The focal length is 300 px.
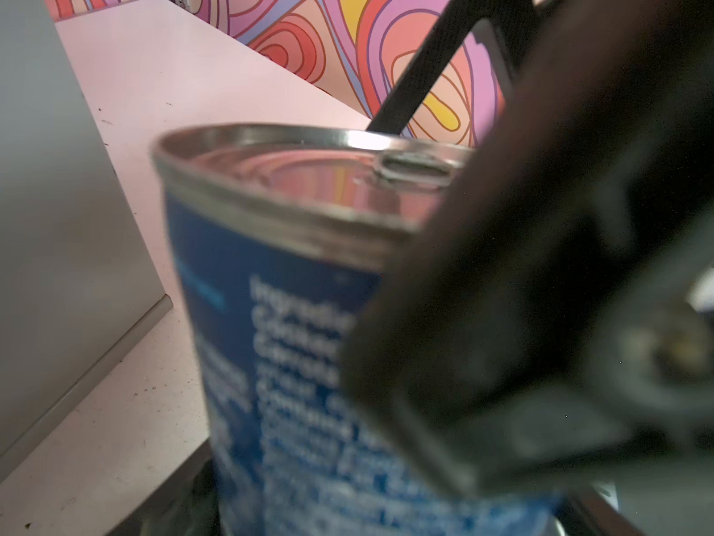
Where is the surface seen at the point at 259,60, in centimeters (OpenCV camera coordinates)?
(-16.4, -32.8, 50.8)

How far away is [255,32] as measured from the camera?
0.565 m

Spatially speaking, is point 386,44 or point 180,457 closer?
point 180,457

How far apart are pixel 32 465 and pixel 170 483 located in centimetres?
22.8

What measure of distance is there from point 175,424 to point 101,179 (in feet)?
0.572

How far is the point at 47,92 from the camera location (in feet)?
0.374

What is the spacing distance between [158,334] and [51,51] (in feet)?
0.677

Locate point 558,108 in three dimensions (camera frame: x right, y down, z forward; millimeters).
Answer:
(17, -13, 24)

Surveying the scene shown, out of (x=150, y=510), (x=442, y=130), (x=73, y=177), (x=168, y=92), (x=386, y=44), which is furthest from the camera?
(x=442, y=130)

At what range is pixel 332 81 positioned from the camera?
1.863 feet

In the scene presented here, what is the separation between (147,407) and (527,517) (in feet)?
0.875

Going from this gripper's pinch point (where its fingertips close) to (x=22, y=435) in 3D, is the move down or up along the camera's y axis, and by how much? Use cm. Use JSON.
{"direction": "down", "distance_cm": 4.7}

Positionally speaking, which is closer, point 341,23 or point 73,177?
point 73,177

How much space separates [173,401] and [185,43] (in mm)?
495

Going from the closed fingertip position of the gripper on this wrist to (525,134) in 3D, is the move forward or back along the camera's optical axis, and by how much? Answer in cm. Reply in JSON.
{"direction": "back", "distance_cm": 7.0}

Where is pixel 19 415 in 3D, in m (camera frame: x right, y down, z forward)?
(-0.197, 0.080, 0.186)

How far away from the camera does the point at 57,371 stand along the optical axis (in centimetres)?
19.5

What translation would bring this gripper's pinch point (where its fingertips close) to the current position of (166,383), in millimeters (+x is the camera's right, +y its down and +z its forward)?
(-155, 36, 152)

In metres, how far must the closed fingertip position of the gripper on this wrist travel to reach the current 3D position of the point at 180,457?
0.204

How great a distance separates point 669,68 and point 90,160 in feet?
0.625

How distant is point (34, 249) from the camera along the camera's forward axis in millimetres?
140

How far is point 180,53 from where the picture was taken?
455 mm

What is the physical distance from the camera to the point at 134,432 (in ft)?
0.747

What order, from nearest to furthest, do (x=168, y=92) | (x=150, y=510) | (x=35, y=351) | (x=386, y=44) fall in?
(x=150, y=510) < (x=35, y=351) < (x=168, y=92) < (x=386, y=44)

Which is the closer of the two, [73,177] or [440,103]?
[73,177]

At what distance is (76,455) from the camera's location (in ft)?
0.699

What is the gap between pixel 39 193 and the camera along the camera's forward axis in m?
0.129
